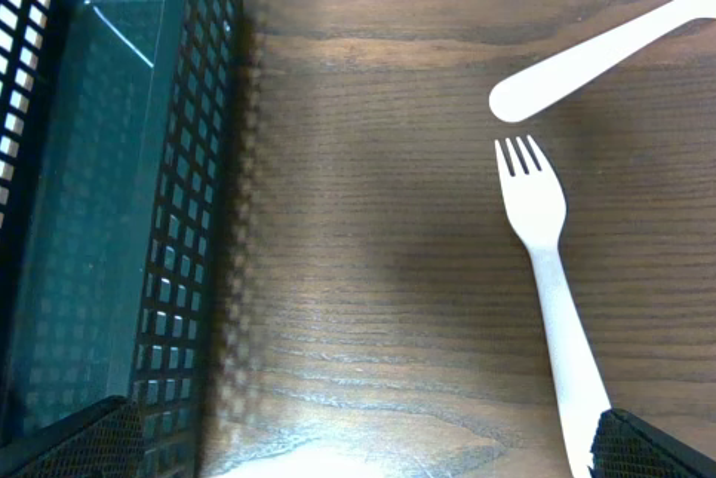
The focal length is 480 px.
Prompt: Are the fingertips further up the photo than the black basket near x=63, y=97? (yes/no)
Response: no

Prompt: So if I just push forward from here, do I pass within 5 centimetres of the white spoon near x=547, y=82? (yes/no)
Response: no

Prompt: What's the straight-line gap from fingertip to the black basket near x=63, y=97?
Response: approx. 26.2 centimetres

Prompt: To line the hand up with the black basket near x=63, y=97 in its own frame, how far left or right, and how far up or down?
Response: left by 16.4 centimetres, up by 4.7 centimetres

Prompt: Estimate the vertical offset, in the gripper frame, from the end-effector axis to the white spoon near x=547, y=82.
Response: up by 5.5 centimetres

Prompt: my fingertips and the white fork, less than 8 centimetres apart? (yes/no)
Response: no

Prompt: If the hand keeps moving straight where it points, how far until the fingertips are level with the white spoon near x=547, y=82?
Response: approx. 17.6 centimetres

